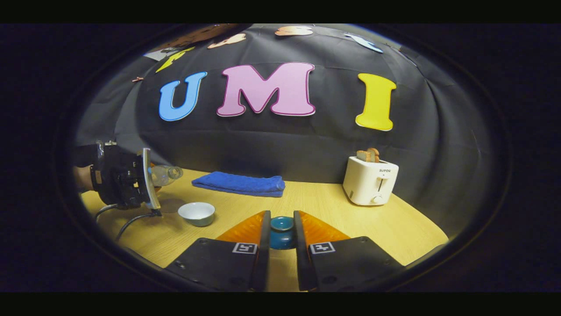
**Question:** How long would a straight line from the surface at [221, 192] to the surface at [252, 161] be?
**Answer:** 19.3 cm

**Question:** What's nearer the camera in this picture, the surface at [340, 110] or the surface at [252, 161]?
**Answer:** The surface at [340, 110]

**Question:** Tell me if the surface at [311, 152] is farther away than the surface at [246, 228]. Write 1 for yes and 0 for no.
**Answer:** 1

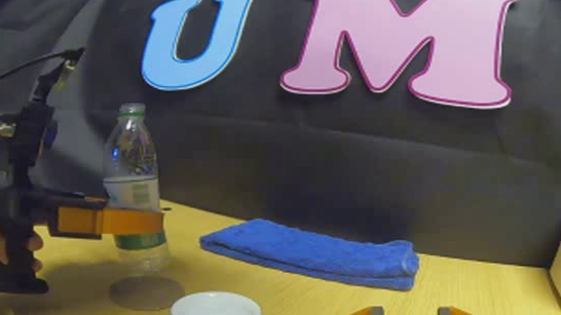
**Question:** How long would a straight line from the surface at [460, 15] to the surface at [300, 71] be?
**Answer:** 30.3 cm

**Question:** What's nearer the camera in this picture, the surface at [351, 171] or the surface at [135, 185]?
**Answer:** The surface at [135, 185]

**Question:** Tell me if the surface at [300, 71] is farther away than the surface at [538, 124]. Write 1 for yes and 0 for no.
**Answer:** 1

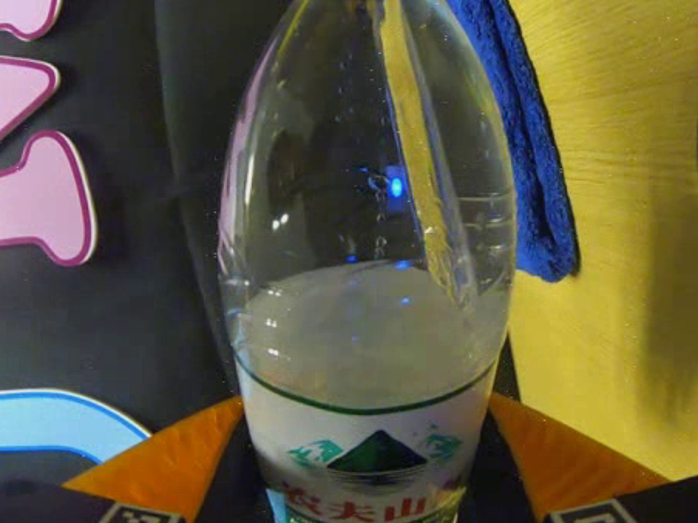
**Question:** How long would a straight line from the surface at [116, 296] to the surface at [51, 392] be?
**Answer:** 12.9 cm

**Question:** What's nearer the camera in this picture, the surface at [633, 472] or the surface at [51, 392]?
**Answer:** The surface at [633, 472]

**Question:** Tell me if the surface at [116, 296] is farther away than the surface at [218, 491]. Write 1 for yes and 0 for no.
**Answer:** 1

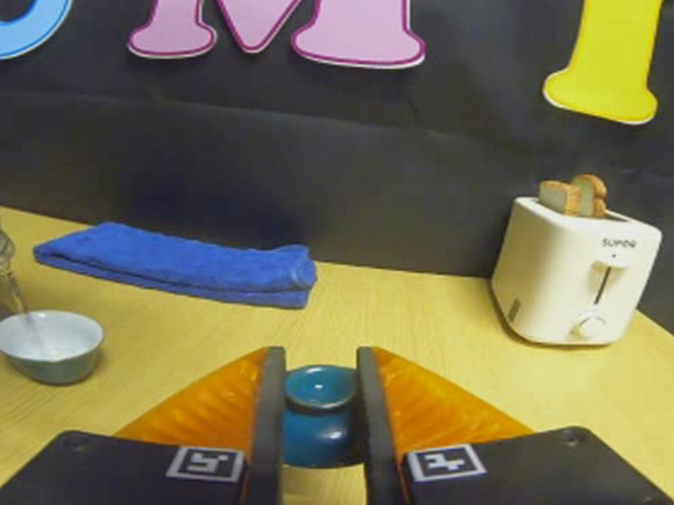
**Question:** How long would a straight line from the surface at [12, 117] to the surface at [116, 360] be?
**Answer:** 54.5 cm

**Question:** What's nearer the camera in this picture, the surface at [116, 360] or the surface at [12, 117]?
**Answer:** The surface at [116, 360]

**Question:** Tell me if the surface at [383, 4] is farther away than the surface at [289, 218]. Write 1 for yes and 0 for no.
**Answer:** 0

